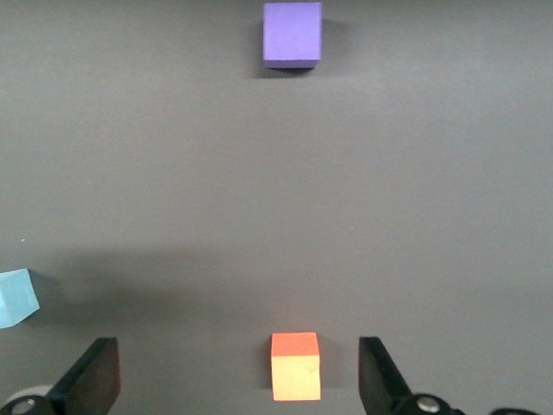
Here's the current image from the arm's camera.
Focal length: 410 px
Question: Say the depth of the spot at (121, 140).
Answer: 0.528 m

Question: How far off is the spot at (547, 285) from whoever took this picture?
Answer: 0.558 m

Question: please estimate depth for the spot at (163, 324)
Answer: 0.574 m

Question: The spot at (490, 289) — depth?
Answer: 0.560 m

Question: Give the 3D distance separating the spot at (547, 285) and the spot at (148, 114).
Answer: 0.573 m

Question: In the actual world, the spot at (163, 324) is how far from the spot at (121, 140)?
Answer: 0.262 m

